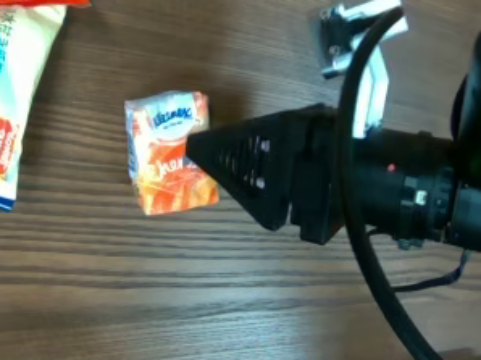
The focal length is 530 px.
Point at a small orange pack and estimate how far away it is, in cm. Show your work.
Location: (175, 188)
Edge pixels: (164, 94), (176, 210)
Apparent size = √((176 − 164)² + (210 − 94)²) = 117 px
True size ≈ 7.5 cm
Depth = focal length × true size / apparent size = 530 × 7.5 / 117 = 34.0 cm
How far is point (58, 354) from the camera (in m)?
0.349
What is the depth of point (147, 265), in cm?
36.6
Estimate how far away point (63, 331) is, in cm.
34.7
